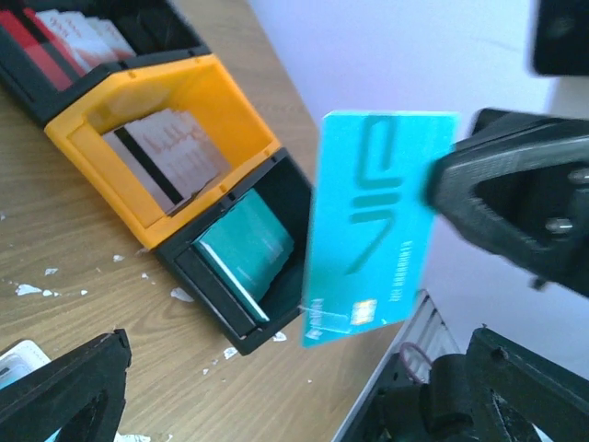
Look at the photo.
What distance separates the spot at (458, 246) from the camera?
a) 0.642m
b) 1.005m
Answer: a
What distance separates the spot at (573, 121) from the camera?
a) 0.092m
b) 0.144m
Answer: b
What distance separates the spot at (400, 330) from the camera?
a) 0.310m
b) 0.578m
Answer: b
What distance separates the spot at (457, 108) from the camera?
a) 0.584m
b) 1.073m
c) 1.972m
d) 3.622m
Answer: a
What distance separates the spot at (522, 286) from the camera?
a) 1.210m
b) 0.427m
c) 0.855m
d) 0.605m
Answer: d
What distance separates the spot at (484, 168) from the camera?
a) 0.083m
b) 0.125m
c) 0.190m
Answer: b
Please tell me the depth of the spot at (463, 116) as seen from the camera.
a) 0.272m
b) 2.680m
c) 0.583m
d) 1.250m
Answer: c
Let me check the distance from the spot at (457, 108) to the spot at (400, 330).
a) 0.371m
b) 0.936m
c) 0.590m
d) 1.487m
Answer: a
